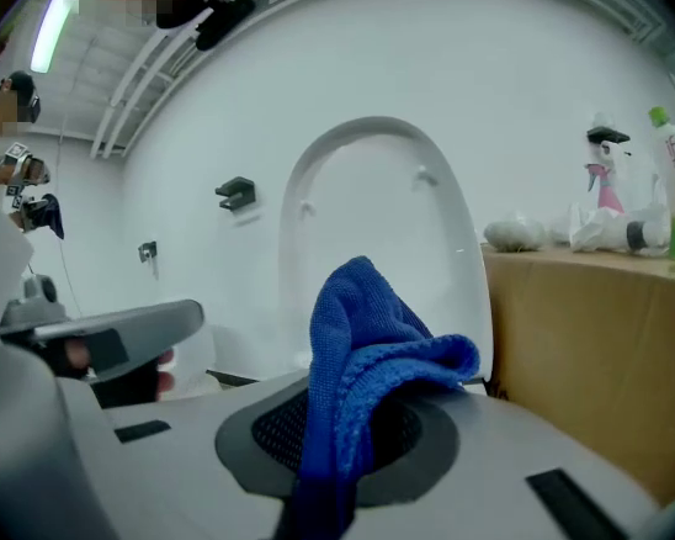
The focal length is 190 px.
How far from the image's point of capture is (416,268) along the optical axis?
32.5 centimetres

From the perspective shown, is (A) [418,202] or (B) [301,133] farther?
(B) [301,133]

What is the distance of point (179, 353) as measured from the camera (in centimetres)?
64.2

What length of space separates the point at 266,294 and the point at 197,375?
0.541 m

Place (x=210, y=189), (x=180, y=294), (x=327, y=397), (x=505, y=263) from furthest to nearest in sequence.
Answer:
(x=180, y=294)
(x=210, y=189)
(x=505, y=263)
(x=327, y=397)

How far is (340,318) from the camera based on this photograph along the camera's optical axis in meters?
0.088

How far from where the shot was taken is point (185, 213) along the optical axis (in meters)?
1.046

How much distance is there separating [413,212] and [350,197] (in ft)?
0.452

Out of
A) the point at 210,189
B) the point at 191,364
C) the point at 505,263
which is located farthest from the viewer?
the point at 210,189

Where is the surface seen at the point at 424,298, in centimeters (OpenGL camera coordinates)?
(15.7, -5.2, -31.5)

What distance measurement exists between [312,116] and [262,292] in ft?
2.850

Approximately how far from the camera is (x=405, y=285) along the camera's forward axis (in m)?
0.333

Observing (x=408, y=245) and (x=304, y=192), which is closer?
(x=408, y=245)

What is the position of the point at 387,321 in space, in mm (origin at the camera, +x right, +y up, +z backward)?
(25, -26, -89)

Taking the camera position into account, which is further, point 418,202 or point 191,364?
point 191,364

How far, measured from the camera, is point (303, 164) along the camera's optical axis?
0.420m

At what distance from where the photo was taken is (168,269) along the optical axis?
3.914 ft

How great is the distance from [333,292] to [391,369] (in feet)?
0.147

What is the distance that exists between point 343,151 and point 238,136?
0.861 metres

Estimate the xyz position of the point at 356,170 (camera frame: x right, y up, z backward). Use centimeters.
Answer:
(4.2, 22.1, -38.5)

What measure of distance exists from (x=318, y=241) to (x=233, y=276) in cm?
74.4

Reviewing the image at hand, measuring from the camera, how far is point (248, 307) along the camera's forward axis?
3.035 feet

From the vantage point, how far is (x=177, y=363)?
622 mm
